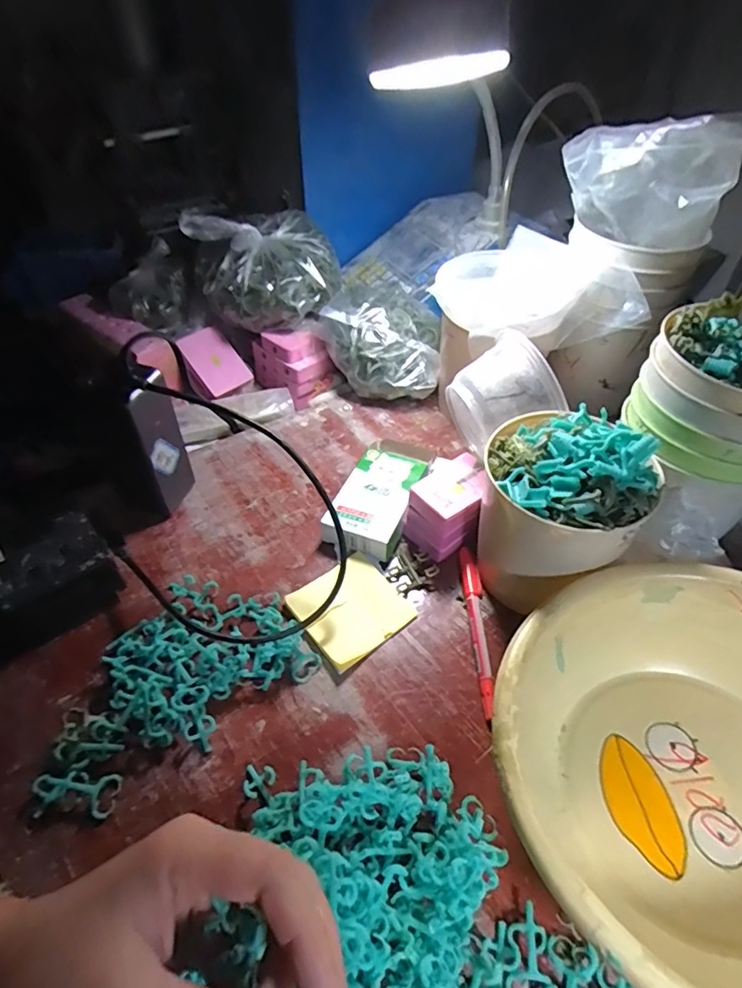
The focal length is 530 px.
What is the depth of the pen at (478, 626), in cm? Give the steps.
Opposite edges: (460, 549), (491, 725)
Real span across the line of sight ≈ 13.5 cm
Apparent span = √((491 − 460)² + (725 − 549)²) = 179 px
Distance = focal length × real span / apparent span = 530 × 13.5 / 179 = 40.0 cm
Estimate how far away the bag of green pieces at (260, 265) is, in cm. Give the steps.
Opposite edges: (198, 271), (341, 271)
Real span across the line of sight ≈ 15.7 cm
Apparent span = 341 − 198 = 143 px
Distance = focal length × real span / apparent span = 530 × 15.7 / 143 = 58.2 cm
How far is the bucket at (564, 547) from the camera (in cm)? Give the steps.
Opposite edges: (497, 428), (607, 565)
Real span across the line of sight ≈ 12.8 cm
Apparent span = √((607 − 497)² + (565 − 428)²) = 176 px
Distance = focal length × real span / apparent span = 530 × 12.8 / 176 = 38.5 cm
